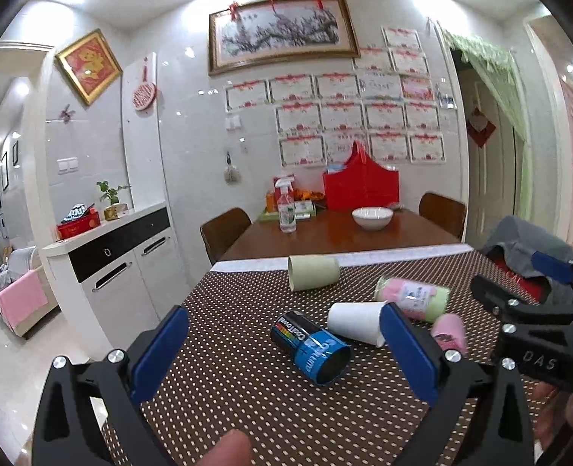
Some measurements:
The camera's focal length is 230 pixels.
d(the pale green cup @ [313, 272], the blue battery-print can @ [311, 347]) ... 231 millimetres
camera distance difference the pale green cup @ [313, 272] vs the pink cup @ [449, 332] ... 253 millimetres
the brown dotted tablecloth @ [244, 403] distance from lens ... 243 millimetres
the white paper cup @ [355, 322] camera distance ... 316 millimetres
